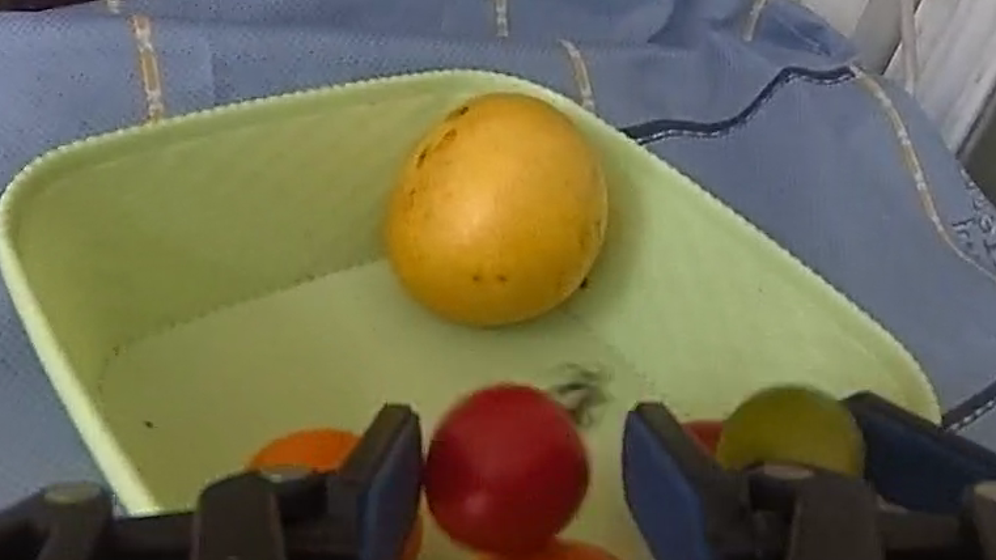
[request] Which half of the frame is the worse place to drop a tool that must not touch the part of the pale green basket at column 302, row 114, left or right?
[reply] left
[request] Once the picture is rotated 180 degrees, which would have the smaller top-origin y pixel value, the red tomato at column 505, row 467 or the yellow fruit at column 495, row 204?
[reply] the red tomato
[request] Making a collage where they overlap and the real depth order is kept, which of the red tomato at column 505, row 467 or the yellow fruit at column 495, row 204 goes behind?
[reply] the yellow fruit
